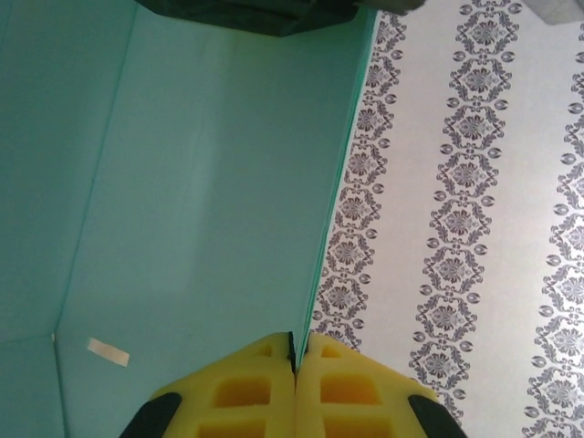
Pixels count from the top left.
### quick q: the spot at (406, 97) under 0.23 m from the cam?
no

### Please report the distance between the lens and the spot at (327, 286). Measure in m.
0.48

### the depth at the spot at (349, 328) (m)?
0.47

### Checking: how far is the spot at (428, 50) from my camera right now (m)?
0.46

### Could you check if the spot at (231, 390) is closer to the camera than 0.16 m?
yes

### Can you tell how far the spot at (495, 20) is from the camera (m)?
0.44

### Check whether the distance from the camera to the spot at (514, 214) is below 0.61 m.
yes

